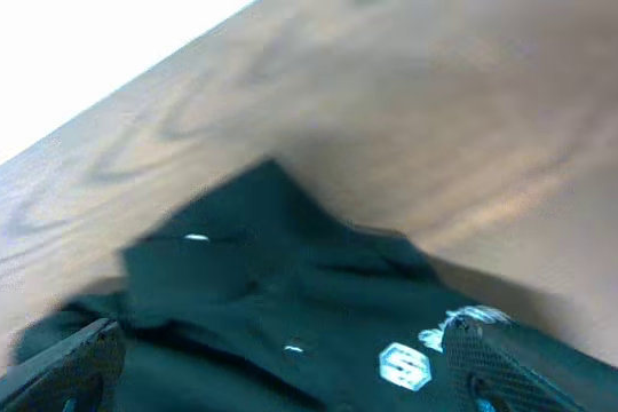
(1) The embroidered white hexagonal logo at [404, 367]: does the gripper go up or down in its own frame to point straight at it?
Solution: Move the gripper down.
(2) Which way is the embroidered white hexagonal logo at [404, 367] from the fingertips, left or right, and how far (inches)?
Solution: 2.8 inches to the right, more or less.
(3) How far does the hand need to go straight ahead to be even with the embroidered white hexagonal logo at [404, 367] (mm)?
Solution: About 82 millimetres.
